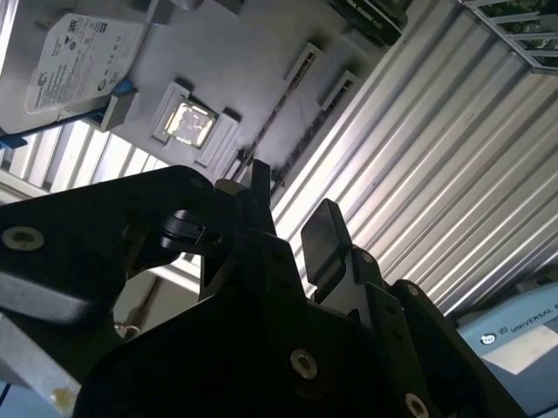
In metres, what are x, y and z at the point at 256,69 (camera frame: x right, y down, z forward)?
(-0.018, -0.116, 0.286)

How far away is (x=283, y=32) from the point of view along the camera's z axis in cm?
27.3

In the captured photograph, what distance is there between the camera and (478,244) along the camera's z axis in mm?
372

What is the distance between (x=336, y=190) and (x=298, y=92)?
10.3 cm

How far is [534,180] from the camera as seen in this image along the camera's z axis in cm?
33.7

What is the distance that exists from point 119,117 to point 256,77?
4.72 inches

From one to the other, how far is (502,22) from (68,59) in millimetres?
295

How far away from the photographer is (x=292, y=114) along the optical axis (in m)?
0.301

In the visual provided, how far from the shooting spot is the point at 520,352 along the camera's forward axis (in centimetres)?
40.0

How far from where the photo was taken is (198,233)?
0.100 meters

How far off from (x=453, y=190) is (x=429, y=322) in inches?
11.05

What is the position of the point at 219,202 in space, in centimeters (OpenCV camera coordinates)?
(-1.8, -0.2, 10.8)

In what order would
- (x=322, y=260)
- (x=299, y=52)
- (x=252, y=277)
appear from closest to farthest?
(x=252, y=277) → (x=322, y=260) → (x=299, y=52)

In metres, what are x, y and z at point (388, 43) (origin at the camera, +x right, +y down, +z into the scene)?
(0.070, -0.106, 0.219)

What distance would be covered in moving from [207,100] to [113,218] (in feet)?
0.781

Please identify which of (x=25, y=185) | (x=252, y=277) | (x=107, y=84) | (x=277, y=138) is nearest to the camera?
(x=252, y=277)

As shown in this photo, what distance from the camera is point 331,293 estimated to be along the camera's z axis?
11.6 centimetres

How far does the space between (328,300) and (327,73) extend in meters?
0.224

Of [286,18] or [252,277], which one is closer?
[252,277]

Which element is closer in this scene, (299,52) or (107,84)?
(107,84)

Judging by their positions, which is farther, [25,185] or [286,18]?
[25,185]

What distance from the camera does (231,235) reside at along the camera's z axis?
0.342 feet

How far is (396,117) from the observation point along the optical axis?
1.019 feet
